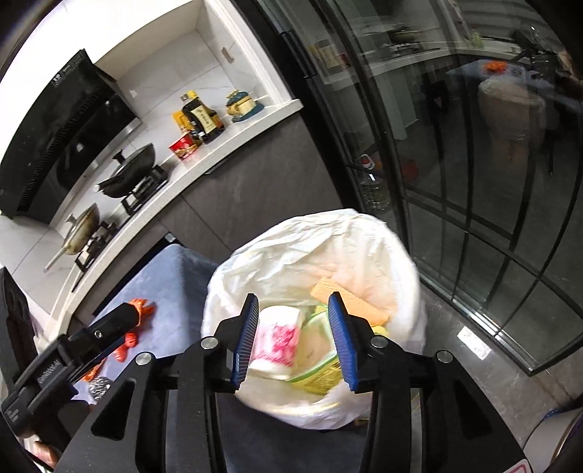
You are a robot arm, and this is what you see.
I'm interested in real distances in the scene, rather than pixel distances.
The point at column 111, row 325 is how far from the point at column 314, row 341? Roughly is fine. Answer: Around 23 cm, point to point.
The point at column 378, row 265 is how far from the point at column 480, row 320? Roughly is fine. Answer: Around 72 cm, point to point.
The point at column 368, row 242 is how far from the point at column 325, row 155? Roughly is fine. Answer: Around 70 cm, point to point.
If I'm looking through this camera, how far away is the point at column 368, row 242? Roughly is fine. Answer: Depth: 27 cm.
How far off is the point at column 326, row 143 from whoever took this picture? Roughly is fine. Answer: Looks like 84 cm.
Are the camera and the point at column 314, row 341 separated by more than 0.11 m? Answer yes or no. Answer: Yes
